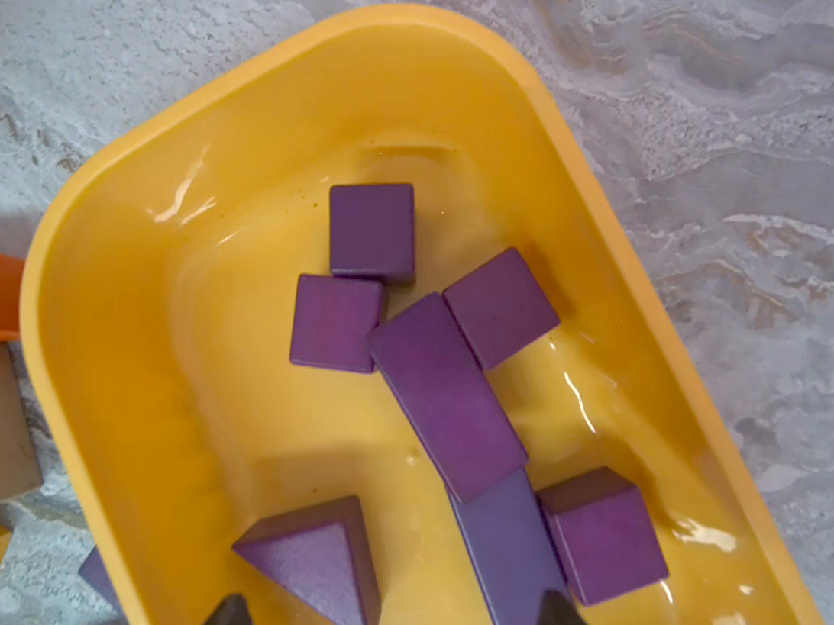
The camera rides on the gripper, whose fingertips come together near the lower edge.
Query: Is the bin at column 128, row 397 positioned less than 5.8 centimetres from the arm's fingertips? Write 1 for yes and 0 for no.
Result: 0
